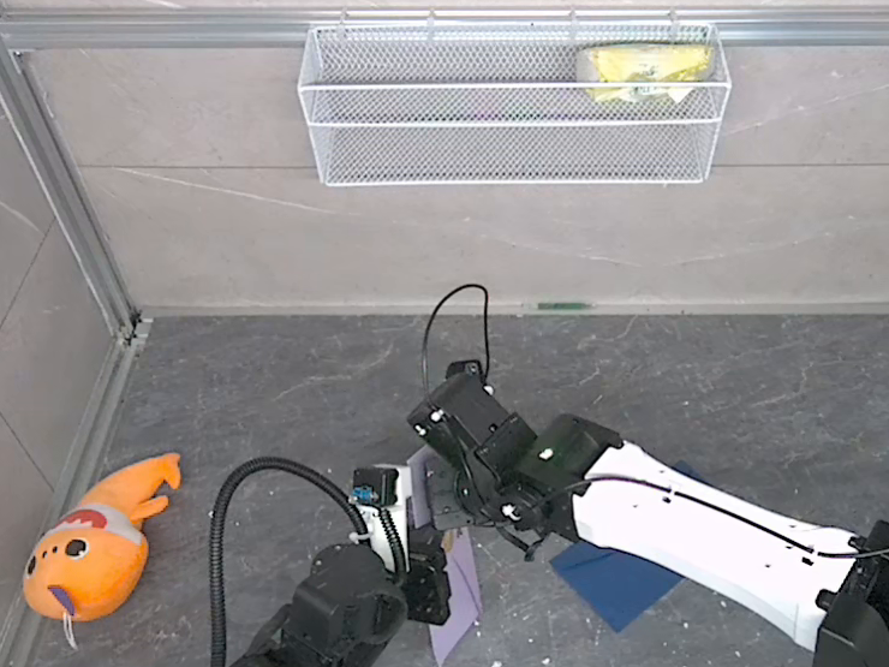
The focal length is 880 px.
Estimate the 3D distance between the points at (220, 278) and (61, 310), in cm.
20.9
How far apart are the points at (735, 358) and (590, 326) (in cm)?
20.2
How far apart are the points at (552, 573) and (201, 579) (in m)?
0.391
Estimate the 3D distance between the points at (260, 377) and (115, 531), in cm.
30.4
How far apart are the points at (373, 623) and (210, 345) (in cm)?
66.2
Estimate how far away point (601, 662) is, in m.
0.913
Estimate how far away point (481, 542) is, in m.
1.002
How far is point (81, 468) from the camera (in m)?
1.132
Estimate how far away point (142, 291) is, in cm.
124.4
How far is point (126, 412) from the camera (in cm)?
112.4
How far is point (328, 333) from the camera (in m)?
1.217
